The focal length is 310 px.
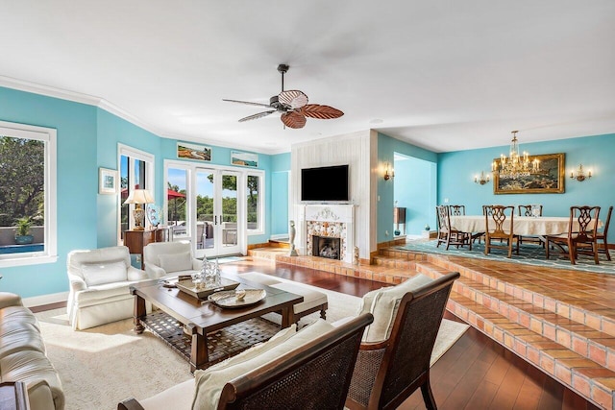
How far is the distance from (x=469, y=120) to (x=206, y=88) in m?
4.37

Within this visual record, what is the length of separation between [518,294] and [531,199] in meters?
4.83

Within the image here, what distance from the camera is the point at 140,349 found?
9.49ft

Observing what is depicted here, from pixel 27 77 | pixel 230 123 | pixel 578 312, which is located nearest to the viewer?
pixel 578 312

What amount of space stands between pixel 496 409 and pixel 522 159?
563 centimetres

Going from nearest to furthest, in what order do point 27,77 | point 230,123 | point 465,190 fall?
point 27,77
point 230,123
point 465,190

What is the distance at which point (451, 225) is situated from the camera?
6.38 metres

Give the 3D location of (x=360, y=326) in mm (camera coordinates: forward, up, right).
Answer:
(1126, -445, 194)

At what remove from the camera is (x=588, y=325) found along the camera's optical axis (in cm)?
281

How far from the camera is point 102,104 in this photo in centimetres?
449

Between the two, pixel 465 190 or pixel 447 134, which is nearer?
pixel 447 134

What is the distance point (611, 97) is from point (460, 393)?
4.63 meters

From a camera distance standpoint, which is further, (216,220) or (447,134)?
(216,220)

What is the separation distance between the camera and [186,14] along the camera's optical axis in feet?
7.93

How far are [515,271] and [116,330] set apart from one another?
17.0ft

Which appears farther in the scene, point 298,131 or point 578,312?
point 298,131

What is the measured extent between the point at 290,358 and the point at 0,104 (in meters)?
4.98

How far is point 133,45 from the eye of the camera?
2904 mm

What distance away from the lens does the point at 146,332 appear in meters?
3.25

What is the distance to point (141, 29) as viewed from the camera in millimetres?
2619

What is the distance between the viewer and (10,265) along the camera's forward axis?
12.6 ft

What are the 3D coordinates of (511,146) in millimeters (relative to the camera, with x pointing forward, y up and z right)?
(7465, 1417, 4935)

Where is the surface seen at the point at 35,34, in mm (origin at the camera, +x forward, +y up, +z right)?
(2721, 1507, -2400)
